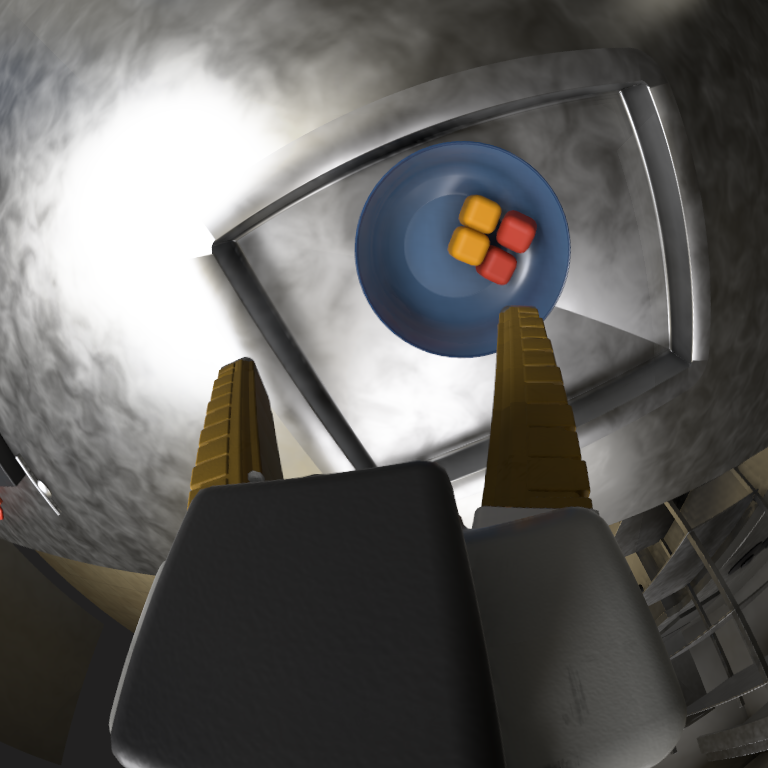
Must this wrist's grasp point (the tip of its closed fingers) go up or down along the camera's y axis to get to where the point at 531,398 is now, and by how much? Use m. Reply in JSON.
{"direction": "down", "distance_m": 0.018}

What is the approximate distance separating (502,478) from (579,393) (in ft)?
1.241

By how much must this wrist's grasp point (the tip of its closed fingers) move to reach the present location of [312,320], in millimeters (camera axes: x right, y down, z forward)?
(-67, -48, 161)

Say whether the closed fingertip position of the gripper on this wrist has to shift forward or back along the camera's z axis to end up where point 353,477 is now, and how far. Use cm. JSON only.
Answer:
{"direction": "back", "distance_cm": 13.4}

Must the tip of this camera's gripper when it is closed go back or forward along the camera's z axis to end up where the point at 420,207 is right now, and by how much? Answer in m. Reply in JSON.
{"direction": "forward", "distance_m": 0.104}

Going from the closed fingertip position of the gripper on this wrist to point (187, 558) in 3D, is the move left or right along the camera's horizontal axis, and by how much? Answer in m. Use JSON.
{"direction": "left", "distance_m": 0.017}

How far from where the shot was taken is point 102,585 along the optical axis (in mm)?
2653

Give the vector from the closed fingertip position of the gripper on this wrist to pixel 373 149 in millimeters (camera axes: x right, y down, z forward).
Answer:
(-5, -162, 49)

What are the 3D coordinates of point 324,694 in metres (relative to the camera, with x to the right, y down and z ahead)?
(-0.004, 0.021, 0.016)

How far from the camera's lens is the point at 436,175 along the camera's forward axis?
9.86 inches

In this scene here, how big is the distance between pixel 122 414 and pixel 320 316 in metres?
0.330

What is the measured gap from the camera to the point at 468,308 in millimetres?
315

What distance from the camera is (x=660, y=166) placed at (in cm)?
22.2

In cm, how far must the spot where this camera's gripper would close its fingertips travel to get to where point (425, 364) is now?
19.4

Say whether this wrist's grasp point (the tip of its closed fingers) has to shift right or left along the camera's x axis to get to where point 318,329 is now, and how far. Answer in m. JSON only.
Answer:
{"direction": "left", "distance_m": 0.062}

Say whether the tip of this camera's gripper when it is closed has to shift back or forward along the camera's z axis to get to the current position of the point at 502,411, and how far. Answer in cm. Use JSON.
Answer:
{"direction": "back", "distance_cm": 7.7}

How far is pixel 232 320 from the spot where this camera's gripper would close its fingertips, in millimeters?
177

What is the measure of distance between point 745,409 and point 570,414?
0.775 metres

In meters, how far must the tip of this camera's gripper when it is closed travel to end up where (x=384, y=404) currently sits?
0.214

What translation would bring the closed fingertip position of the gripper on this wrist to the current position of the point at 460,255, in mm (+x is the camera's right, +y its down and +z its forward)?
(67, -92, 99)
